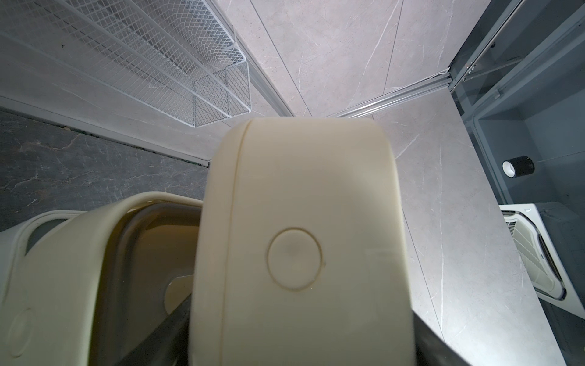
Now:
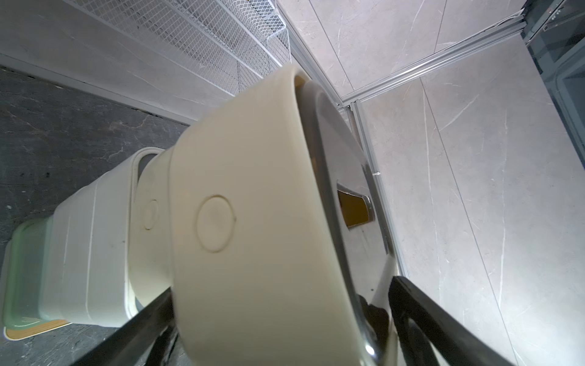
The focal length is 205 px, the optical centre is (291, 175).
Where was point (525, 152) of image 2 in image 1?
[456, 187]
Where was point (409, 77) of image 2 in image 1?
[362, 113]
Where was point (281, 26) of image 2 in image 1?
[240, 58]
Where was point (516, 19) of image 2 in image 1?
[444, 75]
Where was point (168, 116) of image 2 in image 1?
[107, 136]
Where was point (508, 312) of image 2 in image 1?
[448, 333]
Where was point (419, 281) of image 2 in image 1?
hidden
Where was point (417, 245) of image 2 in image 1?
hidden
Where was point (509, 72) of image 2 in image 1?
[441, 117]
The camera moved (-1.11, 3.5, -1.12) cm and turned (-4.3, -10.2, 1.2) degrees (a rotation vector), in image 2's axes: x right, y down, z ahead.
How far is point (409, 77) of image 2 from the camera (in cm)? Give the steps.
In image 1: (362, 113)
Lens distortion: small, but non-square pixels can throw off triangulation
Depth: about 68.7 cm
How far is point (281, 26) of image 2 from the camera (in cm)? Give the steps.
In image 1: (240, 58)
Lens distortion: small, but non-square pixels can throw off triangulation
Depth: about 39.6 cm
